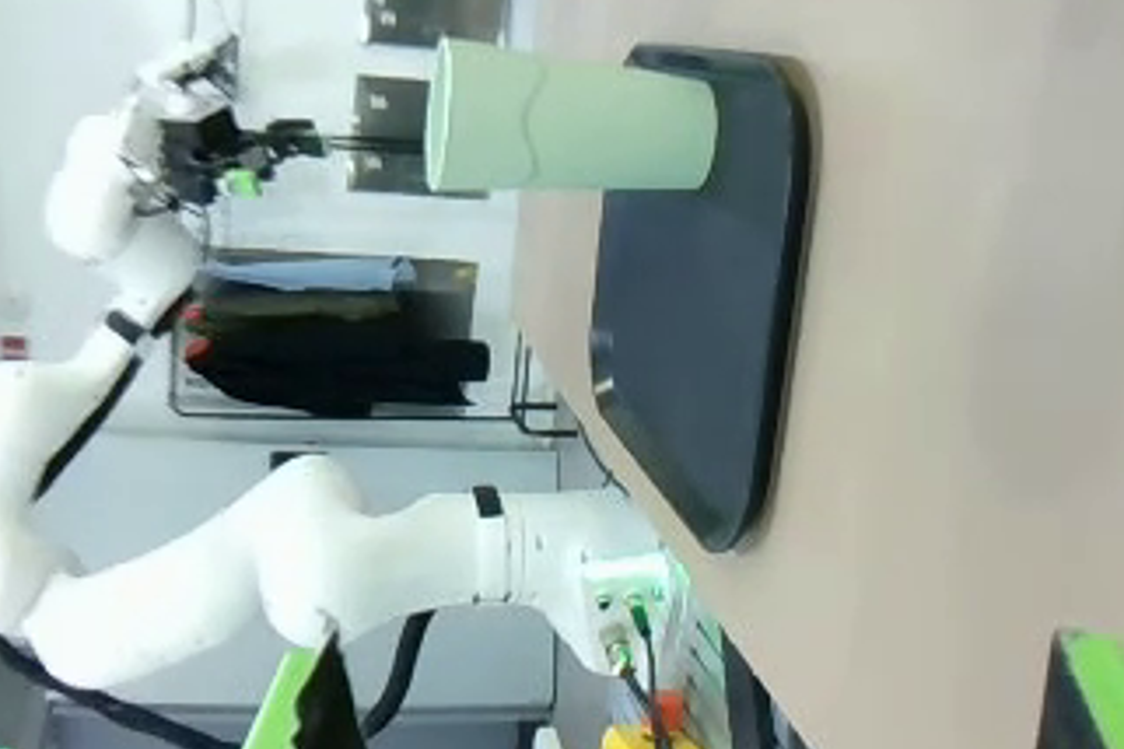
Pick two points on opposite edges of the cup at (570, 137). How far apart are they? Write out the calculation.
Actual span ≈ 7.1 cm
Edges: (570, 61), (570, 187)
Span in the image = 187 − 61 = 126 px
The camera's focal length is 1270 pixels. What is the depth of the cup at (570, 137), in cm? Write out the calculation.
Distance from the camera = focal length × actual span ÷ span in the image = 1270 × 7.1 ÷ 126 = 71.6 cm
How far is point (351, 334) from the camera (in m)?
4.421
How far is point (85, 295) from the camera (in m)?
4.139
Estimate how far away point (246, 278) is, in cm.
431.7
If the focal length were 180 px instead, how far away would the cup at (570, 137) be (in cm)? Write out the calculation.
Distance from the camera = focal length × actual span ÷ span in the image = 180 × 7.1 ÷ 126 = 10.1 cm
